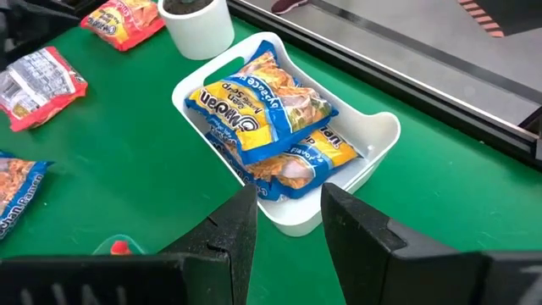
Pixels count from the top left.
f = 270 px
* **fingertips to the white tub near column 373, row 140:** 18 cm
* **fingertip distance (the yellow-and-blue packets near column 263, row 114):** 16 cm
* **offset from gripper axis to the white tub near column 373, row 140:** 9 cm to the right / 3 cm down
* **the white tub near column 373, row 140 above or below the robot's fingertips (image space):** above
